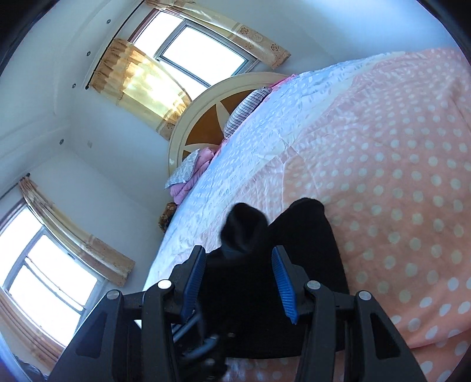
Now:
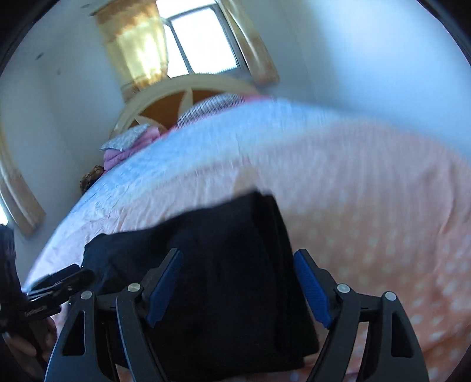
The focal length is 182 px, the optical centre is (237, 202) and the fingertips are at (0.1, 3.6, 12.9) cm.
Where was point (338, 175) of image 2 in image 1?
[369, 131]
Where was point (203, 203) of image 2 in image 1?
[264, 207]
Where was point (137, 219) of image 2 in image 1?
[216, 239]
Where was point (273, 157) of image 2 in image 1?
[312, 136]
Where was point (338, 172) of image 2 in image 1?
[370, 129]
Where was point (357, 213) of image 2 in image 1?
[397, 168]
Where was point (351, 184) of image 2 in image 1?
[384, 136]
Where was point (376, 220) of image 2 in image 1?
[417, 170]
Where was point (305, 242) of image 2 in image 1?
[351, 220]
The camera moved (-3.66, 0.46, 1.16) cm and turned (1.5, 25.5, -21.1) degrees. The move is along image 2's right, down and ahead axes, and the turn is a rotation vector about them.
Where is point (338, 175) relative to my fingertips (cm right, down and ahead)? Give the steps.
In image 1: (369, 131)
Lens distortion: too large to triangulate
Depth ≈ 20.8 cm
Right of the camera ≈ 13.0 cm
Down from the camera ≈ -3.5 cm
Offset = (right, down, depth) - fingertips = (13.0, -3.5, 20.8) - (0.1, 3.6, 12.9) = (12.9, -7.1, 7.9) cm
Between the fingers? no
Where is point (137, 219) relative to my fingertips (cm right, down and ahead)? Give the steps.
In image 1: (216, 239)
Lens distortion: too large to triangulate
Depth ≈ 30.8 cm
Right of the camera ≈ -19.2 cm
Down from the camera ≈ 3.2 cm
Offset = (right, down, depth) - fingertips = (-19.2, 3.2, 30.8) - (0.1, 3.6, 12.9) = (-19.3, -0.4, 17.9) cm
Between the fingers? no
